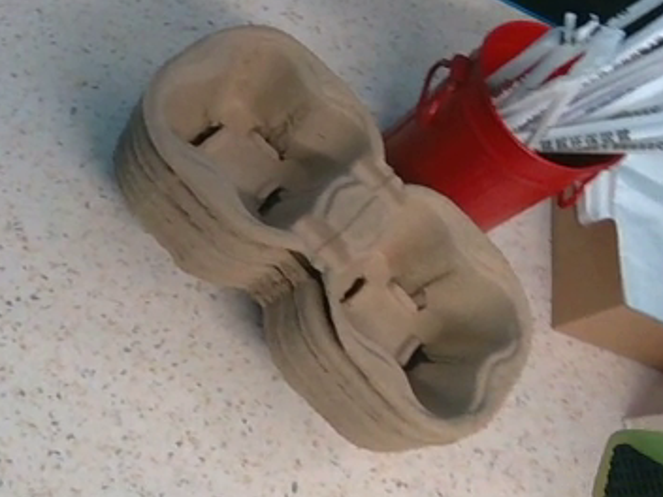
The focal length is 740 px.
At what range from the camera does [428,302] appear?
1.278 feet

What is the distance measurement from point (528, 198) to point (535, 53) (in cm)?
12.0

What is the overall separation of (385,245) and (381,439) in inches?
3.73

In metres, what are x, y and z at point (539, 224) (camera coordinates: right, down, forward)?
(0.141, -0.017, 0.528)

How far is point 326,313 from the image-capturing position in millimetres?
321

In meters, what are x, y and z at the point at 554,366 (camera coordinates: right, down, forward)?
(0.138, 0.073, 0.491)

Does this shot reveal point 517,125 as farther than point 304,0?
No

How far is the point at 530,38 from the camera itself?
41.4 cm

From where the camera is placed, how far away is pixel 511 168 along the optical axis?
392 millimetres

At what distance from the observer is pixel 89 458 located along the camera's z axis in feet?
1.111

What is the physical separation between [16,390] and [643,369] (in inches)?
15.83

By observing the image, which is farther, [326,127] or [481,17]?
[481,17]

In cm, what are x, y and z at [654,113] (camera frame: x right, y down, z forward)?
(16.4, -7.0, 39.8)

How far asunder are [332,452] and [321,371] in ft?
0.280

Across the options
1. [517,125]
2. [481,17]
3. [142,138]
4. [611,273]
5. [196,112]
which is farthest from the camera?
[481,17]

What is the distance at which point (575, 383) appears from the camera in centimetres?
49.4

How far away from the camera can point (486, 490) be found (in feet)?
1.433

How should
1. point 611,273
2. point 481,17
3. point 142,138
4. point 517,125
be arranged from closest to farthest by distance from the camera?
point 142,138, point 517,125, point 611,273, point 481,17

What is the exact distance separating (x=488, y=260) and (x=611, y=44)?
0.405 feet

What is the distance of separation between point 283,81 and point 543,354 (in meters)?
0.250

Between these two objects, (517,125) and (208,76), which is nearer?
(208,76)

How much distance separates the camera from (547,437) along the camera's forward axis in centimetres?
46.9

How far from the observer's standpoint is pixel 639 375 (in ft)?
1.716
